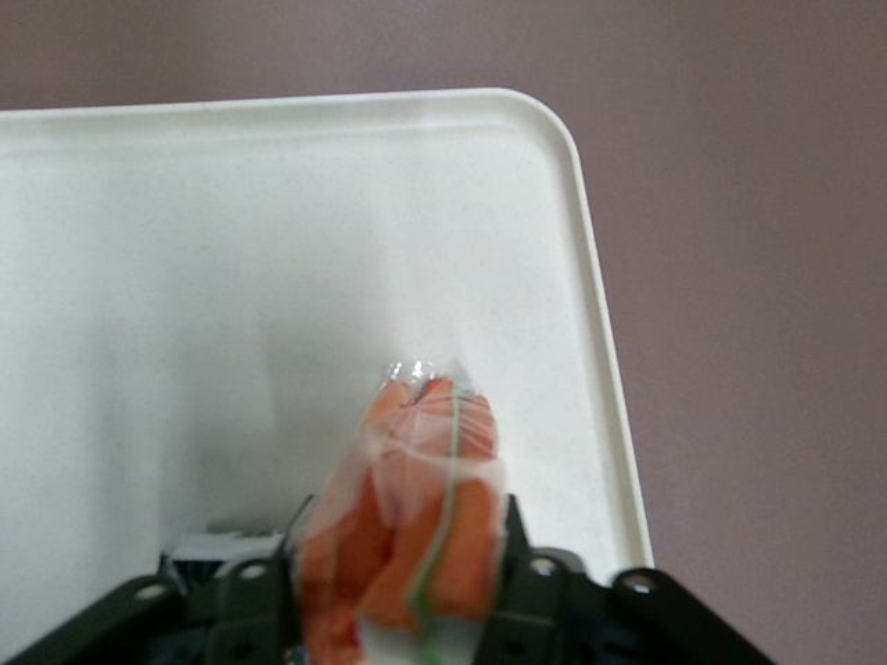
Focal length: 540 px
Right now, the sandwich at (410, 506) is 44 mm from the gripper tips.
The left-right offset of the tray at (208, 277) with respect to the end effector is 85 mm to the left.
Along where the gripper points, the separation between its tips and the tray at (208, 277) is 61 mm.
